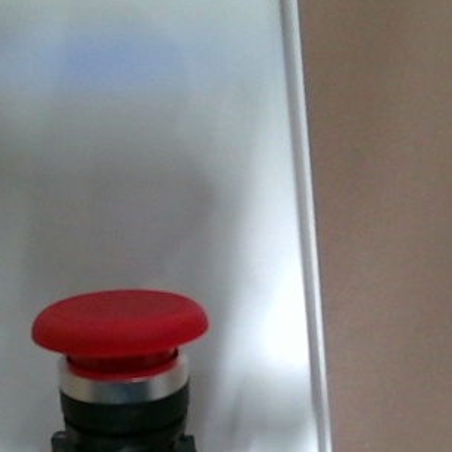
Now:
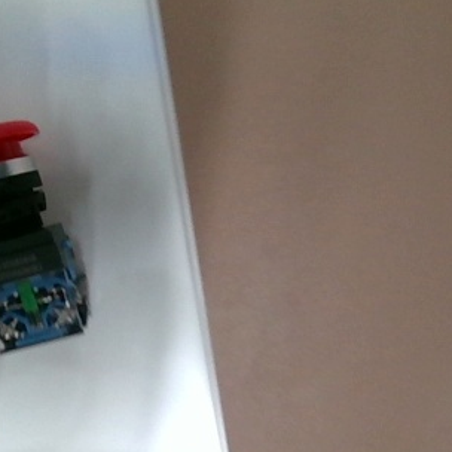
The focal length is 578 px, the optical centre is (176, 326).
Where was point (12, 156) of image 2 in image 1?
moved
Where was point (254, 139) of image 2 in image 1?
[345, 200]
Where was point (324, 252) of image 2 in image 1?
[419, 335]
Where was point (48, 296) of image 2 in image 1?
moved
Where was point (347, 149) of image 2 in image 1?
out of view
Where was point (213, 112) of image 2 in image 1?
hidden
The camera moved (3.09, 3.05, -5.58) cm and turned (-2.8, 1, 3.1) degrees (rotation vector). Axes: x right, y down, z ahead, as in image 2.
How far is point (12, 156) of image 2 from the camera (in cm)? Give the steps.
Match in image 1: it moved, so can't triangulate
Estimated depth ≈ 20.6 cm
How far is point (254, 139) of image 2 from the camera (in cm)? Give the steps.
Match in image 1: (345, 200)
Lens distortion: small
Corrected for the turn = (345, 200) rotated by (2.8, -1, -3.1) degrees = (328, 162)
Parallax in x = 328 - 254 = 74 px
Pixels from centre = 328 - 176 = 152 px
Depth = (focal length * move right - pixels from centre * move ahead) / parallax = (578 * 3.09 - 152 * (-5.58)) / 74 = (1786.02 - (-848.16)) / 74 = 2634.18 / 74 = 35.6 cm
